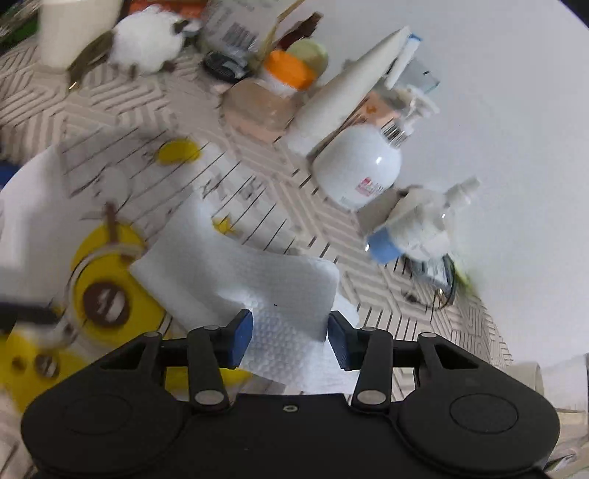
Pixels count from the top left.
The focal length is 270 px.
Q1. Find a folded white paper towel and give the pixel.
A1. (257, 272)

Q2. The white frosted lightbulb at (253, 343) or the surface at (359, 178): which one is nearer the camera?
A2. Not in the image

